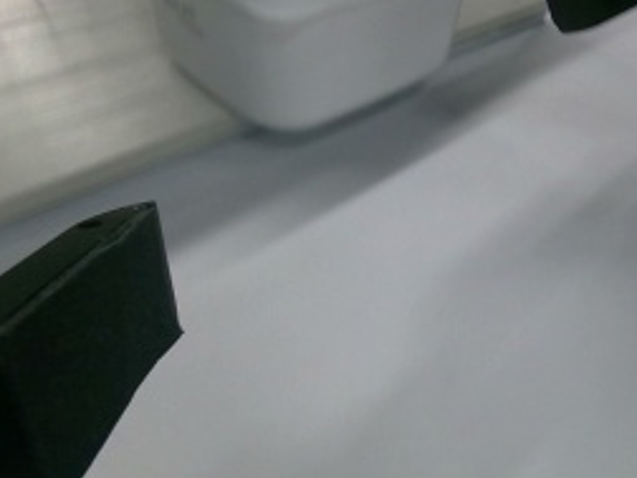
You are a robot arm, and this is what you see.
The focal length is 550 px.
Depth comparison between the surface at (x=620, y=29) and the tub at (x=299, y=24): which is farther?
surface at (x=620, y=29)
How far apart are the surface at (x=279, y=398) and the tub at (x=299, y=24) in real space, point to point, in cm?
12.8
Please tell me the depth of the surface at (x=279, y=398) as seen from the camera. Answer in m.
0.168
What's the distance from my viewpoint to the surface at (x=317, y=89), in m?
0.224
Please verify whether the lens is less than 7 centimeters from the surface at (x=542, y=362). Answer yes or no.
No.
